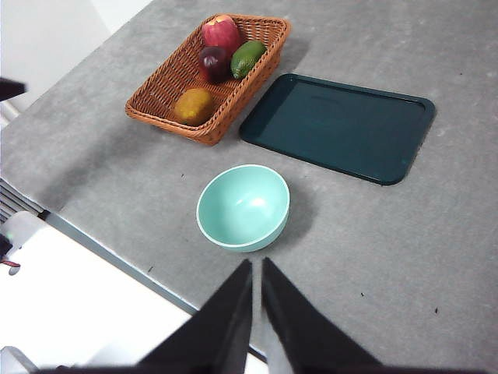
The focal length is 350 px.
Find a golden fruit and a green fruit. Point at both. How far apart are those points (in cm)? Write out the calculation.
Golden fruit: at (194, 105), depth ≈ 57.6 cm
Green fruit: at (247, 56), depth ≈ 60.6 cm
Gap in the image plane ≈ 12.6 cm
Depth gap = 60.6 - 57.6 = 3.0 cm
Total distance = √(gap in the image plane² + depth gap²) = √(12.6² + 3.0²) = 13.0 cm
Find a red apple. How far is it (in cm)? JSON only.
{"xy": [222, 32], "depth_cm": 64.6}
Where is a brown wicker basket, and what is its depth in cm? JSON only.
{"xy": [166, 86], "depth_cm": 65.0}
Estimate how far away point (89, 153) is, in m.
0.649
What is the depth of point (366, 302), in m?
0.385
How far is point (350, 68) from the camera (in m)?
0.611
